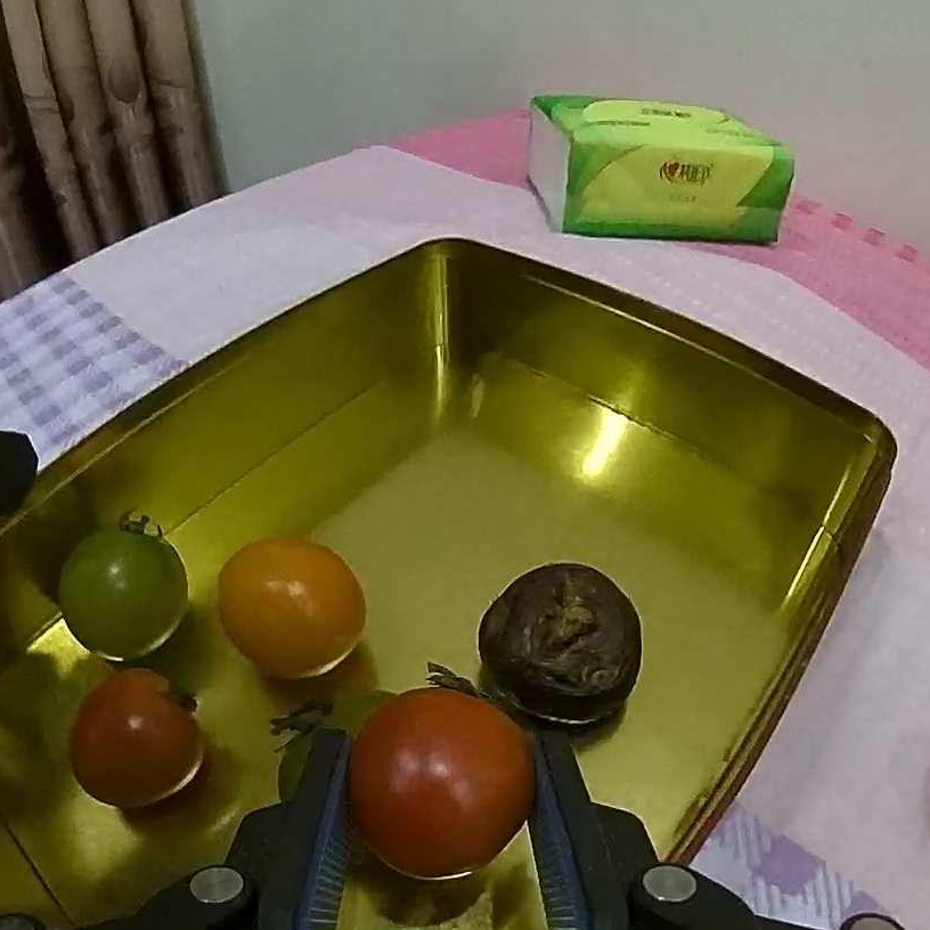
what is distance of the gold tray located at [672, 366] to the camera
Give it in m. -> 0.211 metres
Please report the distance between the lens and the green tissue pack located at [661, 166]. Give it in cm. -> 30.6 centimetres
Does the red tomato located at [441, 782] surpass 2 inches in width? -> no
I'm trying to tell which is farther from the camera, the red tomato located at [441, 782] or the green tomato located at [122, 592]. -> the green tomato
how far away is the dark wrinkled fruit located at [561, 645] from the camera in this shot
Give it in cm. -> 15.6 centimetres
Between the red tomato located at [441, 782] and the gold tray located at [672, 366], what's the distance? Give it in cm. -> 16.6 centimetres
